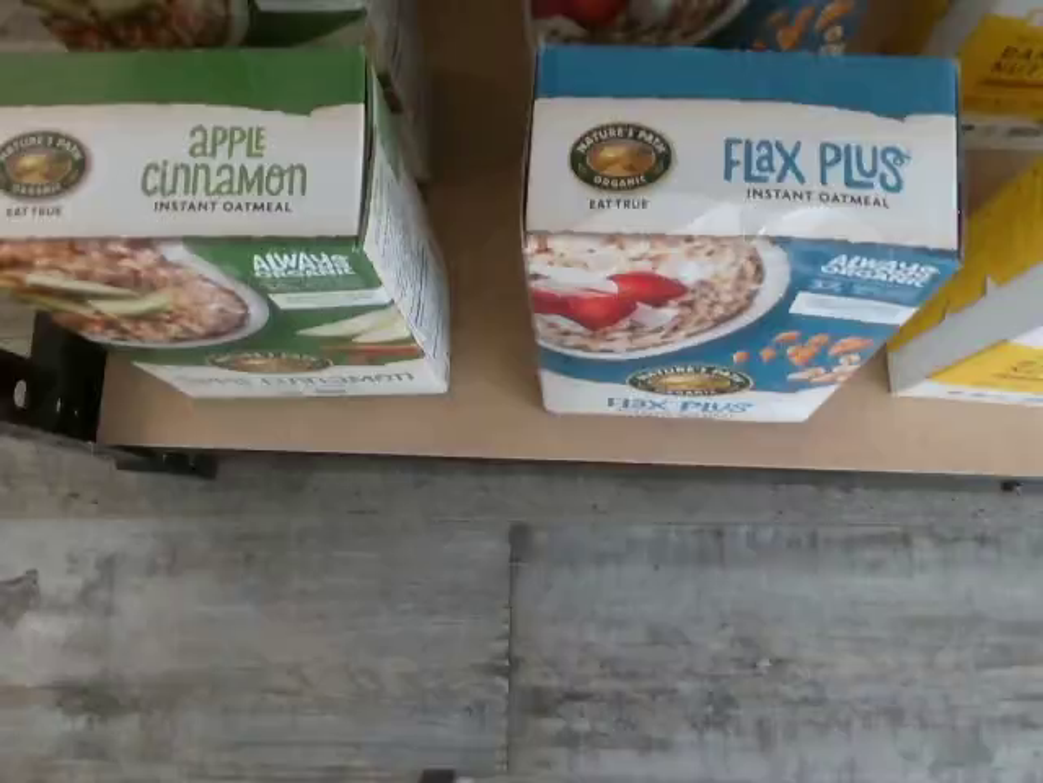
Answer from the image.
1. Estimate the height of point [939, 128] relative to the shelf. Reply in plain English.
Its height is 20 centimeters.
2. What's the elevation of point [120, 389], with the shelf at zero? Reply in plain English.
It's 0 centimeters up.
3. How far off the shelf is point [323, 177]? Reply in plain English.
Its height is 20 centimeters.
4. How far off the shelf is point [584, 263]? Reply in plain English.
Its height is 19 centimeters.
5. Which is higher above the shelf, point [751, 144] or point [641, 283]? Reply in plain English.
It's point [751, 144].
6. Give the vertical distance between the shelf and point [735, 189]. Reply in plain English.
Its height is 21 centimeters.
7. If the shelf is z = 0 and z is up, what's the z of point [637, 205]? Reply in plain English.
It's 21 centimeters up.
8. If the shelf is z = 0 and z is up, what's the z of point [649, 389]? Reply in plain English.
Its height is 7 centimeters.
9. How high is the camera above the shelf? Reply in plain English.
It's 47 centimeters up.
